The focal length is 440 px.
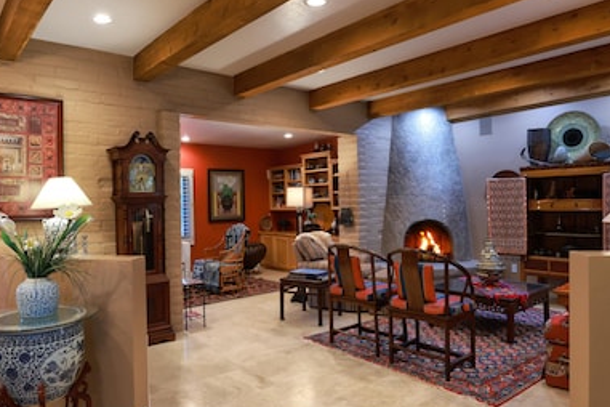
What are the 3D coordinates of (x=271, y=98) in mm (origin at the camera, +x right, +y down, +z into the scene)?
(-451, -1361, 5655)

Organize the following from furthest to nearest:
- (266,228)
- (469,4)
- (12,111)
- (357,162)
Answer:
1. (266,228)
2. (357,162)
3. (12,111)
4. (469,4)

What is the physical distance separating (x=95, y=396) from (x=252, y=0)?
2.58m

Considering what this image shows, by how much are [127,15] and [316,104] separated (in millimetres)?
3016

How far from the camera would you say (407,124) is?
721 centimetres

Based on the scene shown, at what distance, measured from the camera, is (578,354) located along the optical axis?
2462 millimetres

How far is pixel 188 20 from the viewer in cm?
345

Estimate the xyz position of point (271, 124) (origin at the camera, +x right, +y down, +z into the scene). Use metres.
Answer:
(-0.45, -1.03, 5.66)

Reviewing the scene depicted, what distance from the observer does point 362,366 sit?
140 inches

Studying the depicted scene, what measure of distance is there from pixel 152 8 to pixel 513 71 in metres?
4.21

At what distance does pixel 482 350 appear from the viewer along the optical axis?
395cm

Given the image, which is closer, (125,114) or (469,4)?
(469,4)

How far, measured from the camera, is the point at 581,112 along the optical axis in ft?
21.6

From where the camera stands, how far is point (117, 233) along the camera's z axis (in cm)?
432

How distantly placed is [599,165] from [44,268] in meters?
6.74

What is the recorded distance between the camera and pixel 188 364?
360 centimetres

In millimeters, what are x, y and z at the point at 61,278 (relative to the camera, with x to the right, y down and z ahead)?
(-1427, 434, 2486)

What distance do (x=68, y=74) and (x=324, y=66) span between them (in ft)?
8.04

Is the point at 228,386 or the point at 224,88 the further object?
the point at 224,88

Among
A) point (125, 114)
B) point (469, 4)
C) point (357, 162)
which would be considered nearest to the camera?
point (469, 4)

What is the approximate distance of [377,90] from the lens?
531 cm

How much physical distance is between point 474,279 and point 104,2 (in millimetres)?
4688
